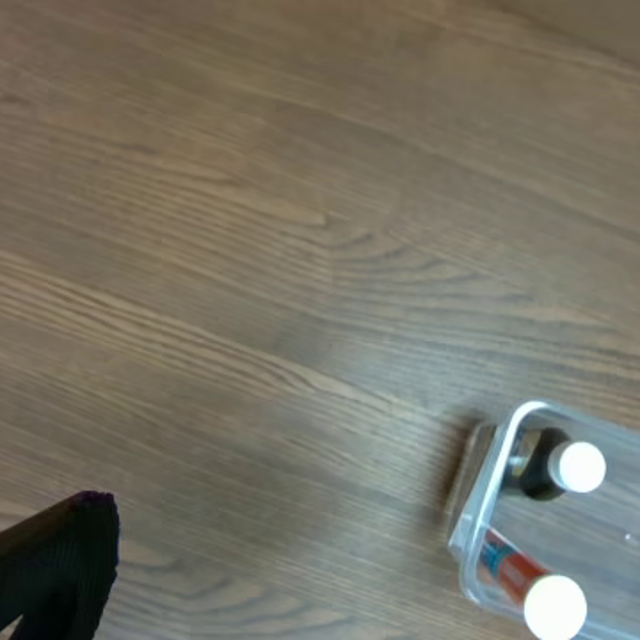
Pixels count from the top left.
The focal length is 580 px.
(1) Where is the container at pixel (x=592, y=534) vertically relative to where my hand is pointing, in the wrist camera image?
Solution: 28.7 centimetres down.
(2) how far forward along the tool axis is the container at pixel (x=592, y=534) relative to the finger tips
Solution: 27.1 centimetres.
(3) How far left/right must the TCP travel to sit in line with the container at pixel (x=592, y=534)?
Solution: 16.2 centimetres to the right.
